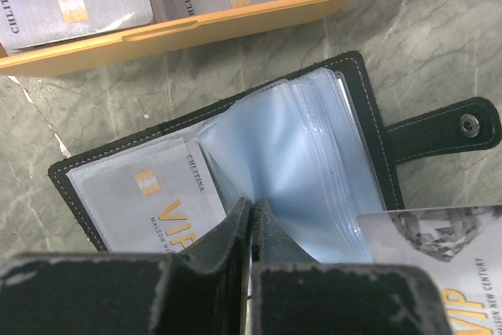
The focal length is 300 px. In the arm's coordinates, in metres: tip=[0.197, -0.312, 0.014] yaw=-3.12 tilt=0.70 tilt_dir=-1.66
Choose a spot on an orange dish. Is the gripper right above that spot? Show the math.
Orange dish: pixel (182, 33)
Where the gripper would land: (253, 199)
Error right in the picture ≈ -0.026 m
Error up in the picture ≈ 0.072 m
Picture right, in the arm's axes = (cos(yaw), sin(yaw)) = (cos(-3.12), sin(-3.12)) = (-1.000, -0.022)
Picture up, in the arm's axes = (-sin(yaw), cos(yaw)) = (0.022, -1.000)
Move = error right × picture right + error up × picture up = -0.026 × (-1.000, -0.022) + 0.072 × (0.022, -1.000) = (0.028, -0.071) m
Goal = tip + move = (0.197, -0.312) + (0.028, -0.071) = (0.225, -0.383) m
Length of the move = √(0.028² + (-0.071)²) = 0.076 m
Lined up (within 0.02 m)? 0.076 ≥ 0.02, so no
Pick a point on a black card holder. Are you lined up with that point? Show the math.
Black card holder: pixel (362, 105)
Where the gripper would land: (253, 199)
Error right in the picture ≈ 0.052 m
Error up in the picture ≈ 0.049 m
Picture right, in the arm's axes = (cos(yaw), sin(yaw)) = (cos(-3.12), sin(-3.12)) = (-1.000, -0.022)
Picture up, in the arm's axes = (-sin(yaw), cos(yaw)) = (0.022, -1.000)
Move = error right × picture right + error up × picture up = 0.052 × (-1.000, -0.022) + 0.049 × (0.022, -1.000) = (-0.051, -0.050) m
Goal = tip + move = (0.197, -0.312) + (-0.051, -0.050) = (0.146, -0.362) m
Length of the move = √((-0.051)² + (-0.050)²) = 0.071 m
Lined up (within 0.02 m)? 0.071 ≥ 0.02, so no
